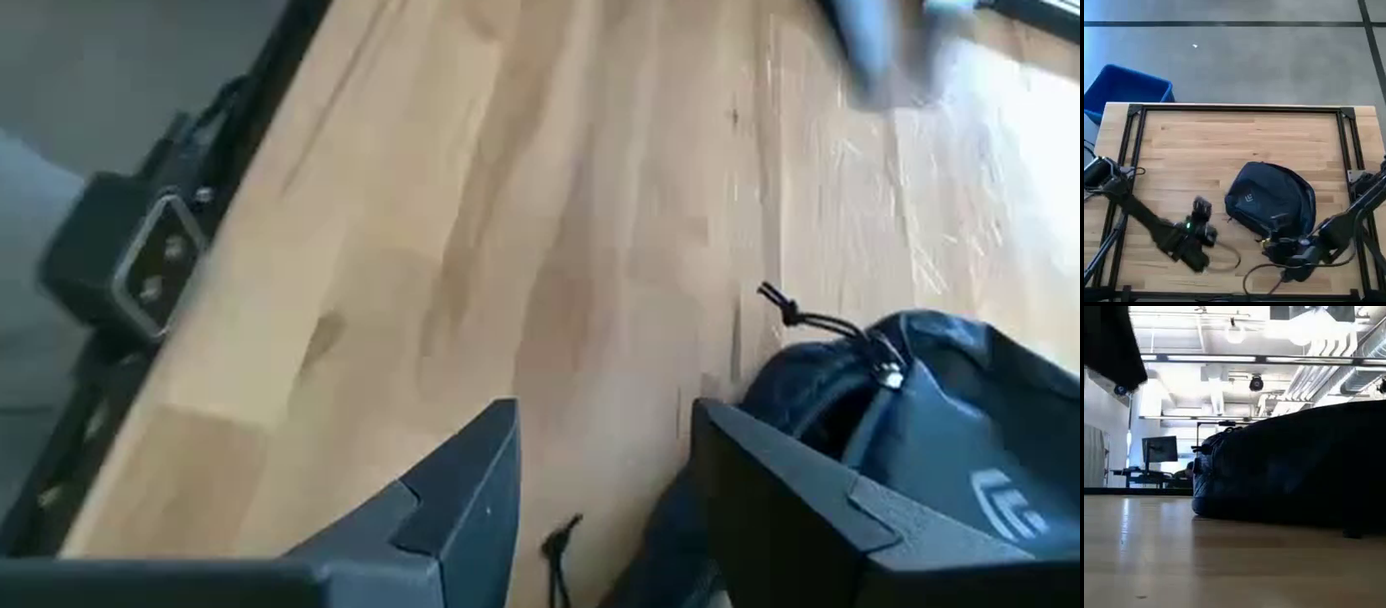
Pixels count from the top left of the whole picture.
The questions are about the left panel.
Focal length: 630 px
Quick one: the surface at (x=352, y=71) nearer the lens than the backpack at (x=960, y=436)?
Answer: No.
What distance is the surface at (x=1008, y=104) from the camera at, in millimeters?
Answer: 477
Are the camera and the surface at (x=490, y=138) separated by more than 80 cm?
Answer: No.
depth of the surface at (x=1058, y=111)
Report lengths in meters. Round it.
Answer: 0.49
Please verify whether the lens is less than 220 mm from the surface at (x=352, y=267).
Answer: No.
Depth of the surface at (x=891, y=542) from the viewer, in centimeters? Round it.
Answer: 6
